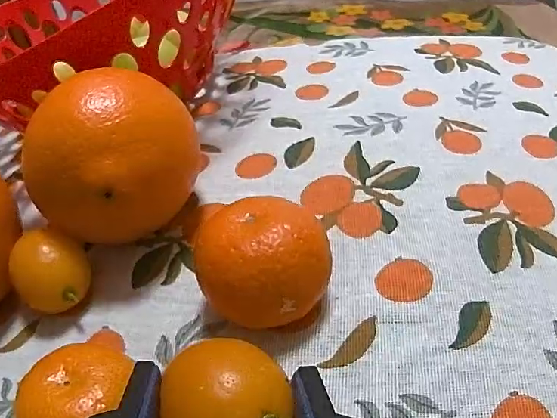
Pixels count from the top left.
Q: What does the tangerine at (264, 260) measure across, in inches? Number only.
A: 1.7
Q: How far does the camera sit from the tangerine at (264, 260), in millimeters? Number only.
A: 138
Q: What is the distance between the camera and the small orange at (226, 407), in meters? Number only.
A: 0.106
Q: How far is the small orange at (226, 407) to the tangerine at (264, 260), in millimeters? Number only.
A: 48
